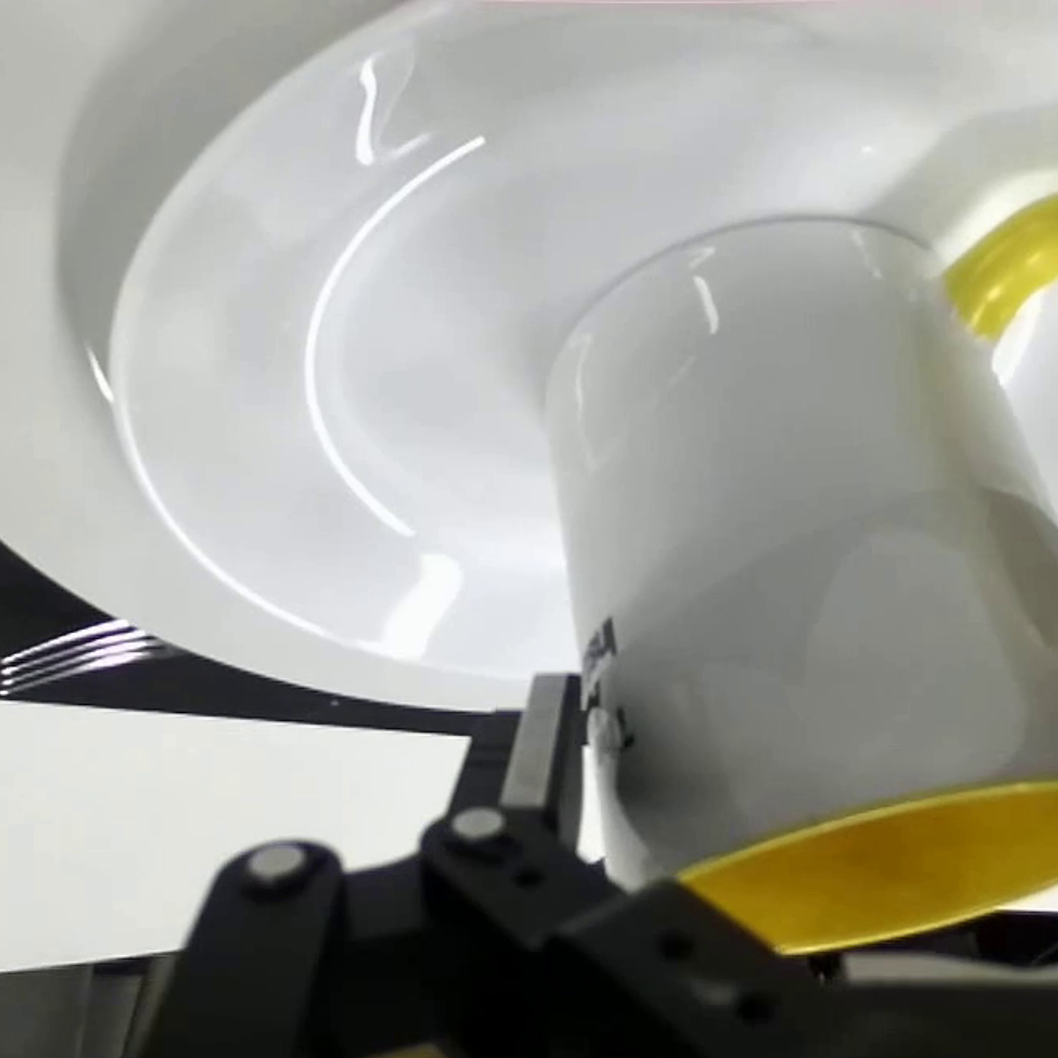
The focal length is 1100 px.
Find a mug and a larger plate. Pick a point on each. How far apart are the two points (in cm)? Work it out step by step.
Mug: at (867, 698), depth ≈ 13.9 cm
Larger plate: at (2, 174), depth ≈ 14.2 cm
Offset in the image plane ≈ 13.0 cm
Depth offset = 14.2 − 13.9 = 0.3 cm
Total distance = √(offset in the image plane² + depth offset²) = √(13.0² + 0.3²) = 13.0 cm
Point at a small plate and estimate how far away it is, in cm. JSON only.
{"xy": [503, 147], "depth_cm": 15.5}
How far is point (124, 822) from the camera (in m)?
0.405
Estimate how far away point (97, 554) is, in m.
0.212
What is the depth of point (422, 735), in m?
0.368
